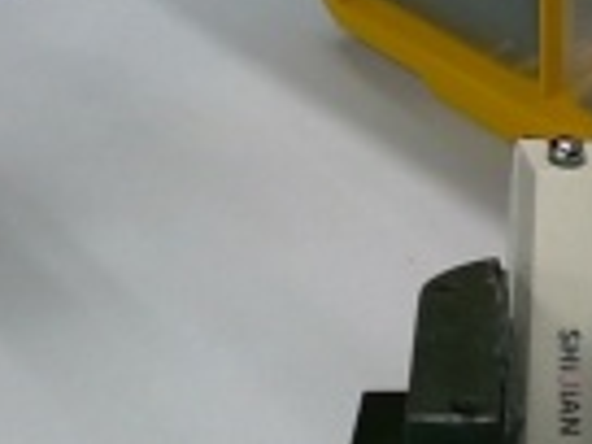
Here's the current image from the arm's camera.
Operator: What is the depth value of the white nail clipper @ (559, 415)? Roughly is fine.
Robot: Approximately 86 mm.
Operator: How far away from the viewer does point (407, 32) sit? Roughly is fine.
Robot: Approximately 424 mm.
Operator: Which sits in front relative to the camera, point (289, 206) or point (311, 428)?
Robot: Point (311, 428).
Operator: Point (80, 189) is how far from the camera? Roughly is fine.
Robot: Approximately 425 mm.
